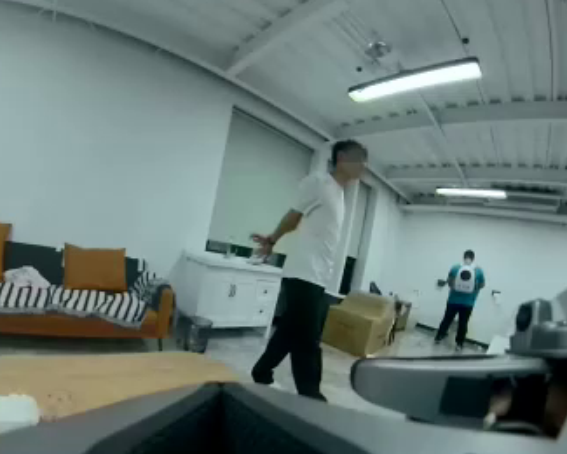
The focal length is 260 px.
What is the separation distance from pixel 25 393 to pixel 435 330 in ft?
22.268

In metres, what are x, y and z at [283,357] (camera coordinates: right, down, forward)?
(0.025, 0.863, 1.652)

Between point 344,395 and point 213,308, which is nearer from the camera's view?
point 344,395

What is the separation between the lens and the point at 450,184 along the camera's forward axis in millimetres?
4737

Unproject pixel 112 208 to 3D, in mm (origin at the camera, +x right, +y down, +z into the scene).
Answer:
(-1458, -190, 1978)

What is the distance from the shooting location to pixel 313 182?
5.140ft

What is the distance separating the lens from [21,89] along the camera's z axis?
134.9 cm

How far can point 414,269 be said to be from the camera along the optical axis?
5.929m

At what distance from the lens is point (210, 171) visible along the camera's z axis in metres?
2.682

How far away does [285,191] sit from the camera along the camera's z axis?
373.0 cm

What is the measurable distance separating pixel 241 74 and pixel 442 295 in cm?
569.6

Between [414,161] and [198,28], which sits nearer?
[198,28]

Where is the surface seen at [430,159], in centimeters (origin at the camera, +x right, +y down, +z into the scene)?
(247.2, -113.8, 433.7)

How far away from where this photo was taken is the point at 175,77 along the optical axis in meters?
2.317

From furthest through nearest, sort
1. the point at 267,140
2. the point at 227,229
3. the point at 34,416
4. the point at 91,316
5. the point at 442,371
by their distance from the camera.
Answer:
the point at 267,140 > the point at 227,229 > the point at 91,316 > the point at 34,416 > the point at 442,371

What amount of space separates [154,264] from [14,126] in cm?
172.3

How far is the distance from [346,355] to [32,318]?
2.973m

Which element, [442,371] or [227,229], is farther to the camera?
[227,229]

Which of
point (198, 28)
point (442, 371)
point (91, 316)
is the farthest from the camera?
point (198, 28)

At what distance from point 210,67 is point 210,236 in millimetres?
1791

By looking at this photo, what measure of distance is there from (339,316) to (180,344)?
1.901 m

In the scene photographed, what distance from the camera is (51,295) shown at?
1.267 metres

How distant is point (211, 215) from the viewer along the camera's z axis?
107.32 inches
